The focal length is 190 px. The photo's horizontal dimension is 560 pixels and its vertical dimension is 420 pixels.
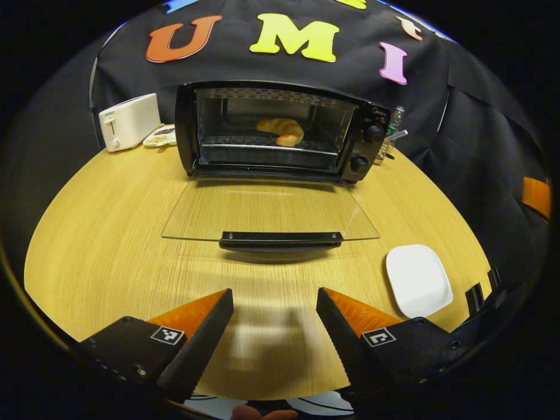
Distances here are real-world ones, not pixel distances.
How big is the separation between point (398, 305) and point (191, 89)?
394 millimetres

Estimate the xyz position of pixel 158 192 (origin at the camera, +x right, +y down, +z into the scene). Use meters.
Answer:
(-0.202, -0.034, 0.262)

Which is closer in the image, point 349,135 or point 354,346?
point 354,346

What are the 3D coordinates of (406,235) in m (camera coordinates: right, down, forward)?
(0.212, 0.047, 0.258)

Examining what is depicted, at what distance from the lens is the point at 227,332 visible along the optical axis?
0.14 m

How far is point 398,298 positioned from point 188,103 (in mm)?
382

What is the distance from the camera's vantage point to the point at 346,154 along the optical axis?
0.895 ft

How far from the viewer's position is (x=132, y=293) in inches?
5.49

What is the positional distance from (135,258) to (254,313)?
0.16 metres

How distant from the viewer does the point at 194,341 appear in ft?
0.21

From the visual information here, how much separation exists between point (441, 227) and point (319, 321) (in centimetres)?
34.6

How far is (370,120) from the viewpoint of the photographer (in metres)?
0.22

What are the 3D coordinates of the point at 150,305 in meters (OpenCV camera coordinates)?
(-0.138, 0.112, 0.136)

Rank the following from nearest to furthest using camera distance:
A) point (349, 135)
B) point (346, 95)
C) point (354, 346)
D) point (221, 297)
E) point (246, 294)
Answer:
point (354, 346), point (221, 297), point (246, 294), point (346, 95), point (349, 135)

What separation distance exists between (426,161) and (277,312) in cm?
106.3

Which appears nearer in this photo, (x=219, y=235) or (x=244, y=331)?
(x=244, y=331)

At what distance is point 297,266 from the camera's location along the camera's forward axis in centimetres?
20.1

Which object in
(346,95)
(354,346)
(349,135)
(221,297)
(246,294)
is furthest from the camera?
(349,135)

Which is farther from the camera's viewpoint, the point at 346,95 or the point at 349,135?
the point at 349,135

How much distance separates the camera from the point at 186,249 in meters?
0.20

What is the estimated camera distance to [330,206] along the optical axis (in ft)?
0.93

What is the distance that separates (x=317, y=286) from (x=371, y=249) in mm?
103

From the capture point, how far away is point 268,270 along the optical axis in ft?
0.64
